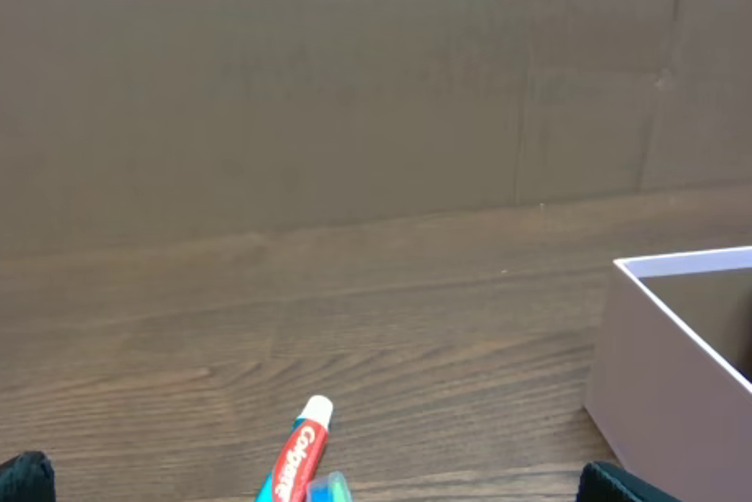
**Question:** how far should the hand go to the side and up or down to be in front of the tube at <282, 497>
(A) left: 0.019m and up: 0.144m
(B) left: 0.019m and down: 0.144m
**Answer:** B

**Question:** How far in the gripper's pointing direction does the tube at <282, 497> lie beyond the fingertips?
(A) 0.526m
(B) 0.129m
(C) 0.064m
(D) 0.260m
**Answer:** B

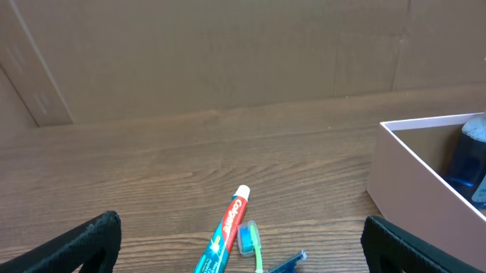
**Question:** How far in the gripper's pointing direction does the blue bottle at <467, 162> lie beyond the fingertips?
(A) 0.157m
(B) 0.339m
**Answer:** A

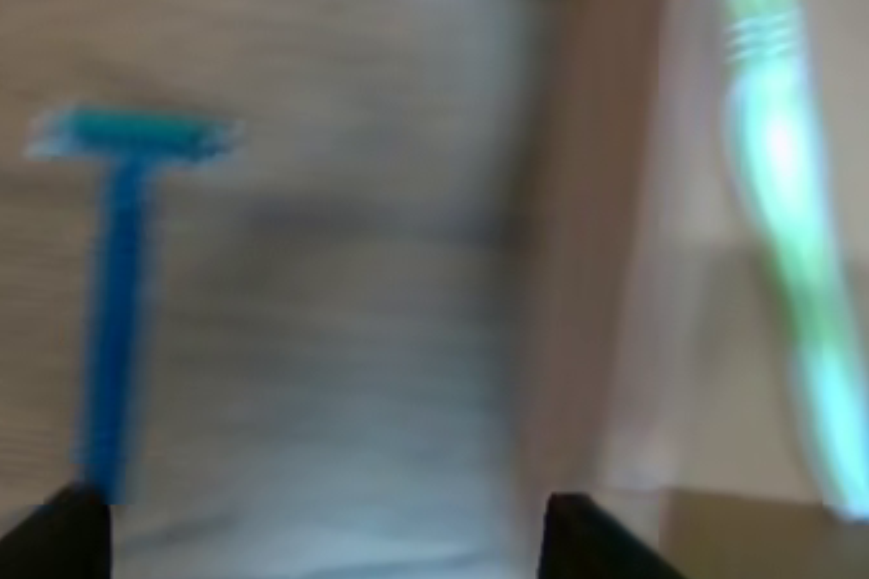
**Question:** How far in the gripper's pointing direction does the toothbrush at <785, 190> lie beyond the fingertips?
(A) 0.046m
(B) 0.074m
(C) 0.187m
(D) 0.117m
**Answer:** D

